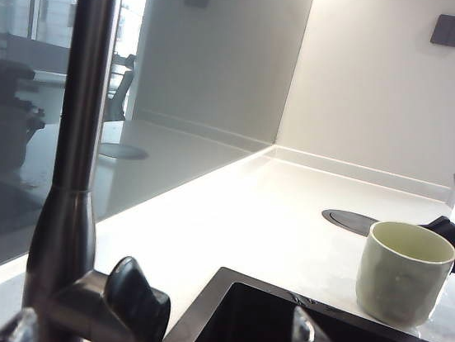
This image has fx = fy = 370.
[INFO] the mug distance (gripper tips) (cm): 39.8
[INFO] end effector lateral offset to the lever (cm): left 2.3
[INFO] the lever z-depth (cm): 17.4
